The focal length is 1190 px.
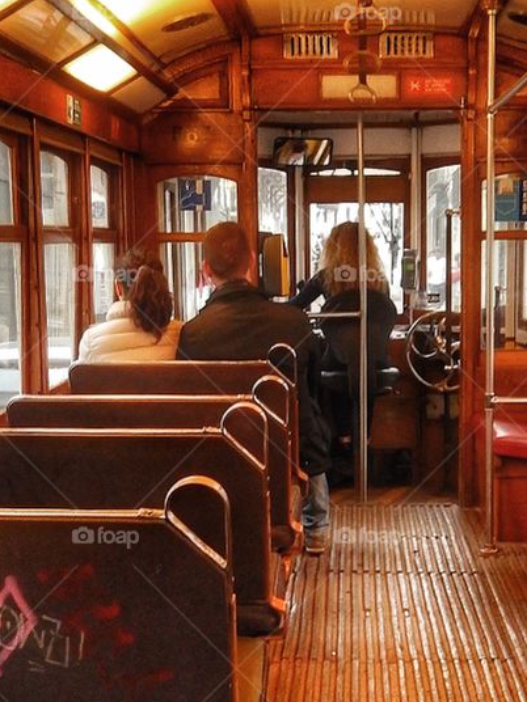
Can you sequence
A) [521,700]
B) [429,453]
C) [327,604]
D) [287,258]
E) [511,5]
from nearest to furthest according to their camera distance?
1. [521,700]
2. [327,604]
3. [511,5]
4. [429,453]
5. [287,258]

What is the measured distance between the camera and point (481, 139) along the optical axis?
6.70 metres

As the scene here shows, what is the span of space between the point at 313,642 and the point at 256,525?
4.55 ft

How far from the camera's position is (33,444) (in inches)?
118

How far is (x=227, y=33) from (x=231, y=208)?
59.8 inches

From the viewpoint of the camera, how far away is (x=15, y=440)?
2.99m

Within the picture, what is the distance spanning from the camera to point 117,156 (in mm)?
6956

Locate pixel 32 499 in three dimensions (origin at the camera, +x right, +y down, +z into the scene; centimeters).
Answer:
(-59, 38, 306)

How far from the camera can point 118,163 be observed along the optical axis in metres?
6.99

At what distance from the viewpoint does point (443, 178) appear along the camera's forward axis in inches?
358

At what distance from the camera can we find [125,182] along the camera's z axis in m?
7.21

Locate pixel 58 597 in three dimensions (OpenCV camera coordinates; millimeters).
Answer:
(-383, 464, 2225)

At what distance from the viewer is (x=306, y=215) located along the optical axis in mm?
9502

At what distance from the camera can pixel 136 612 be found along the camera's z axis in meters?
2.22

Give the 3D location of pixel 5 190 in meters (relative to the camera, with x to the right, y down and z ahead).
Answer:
(-1.06, -0.66, 5.10)

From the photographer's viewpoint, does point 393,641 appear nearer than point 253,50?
Yes

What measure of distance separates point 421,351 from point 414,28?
1.84 m

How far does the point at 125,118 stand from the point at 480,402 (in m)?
2.57

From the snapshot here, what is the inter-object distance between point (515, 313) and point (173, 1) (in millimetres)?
3105

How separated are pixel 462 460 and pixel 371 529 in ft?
2.58

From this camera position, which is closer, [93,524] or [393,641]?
[93,524]

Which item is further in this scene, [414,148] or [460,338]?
[414,148]

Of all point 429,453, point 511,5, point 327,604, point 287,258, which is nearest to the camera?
point 327,604
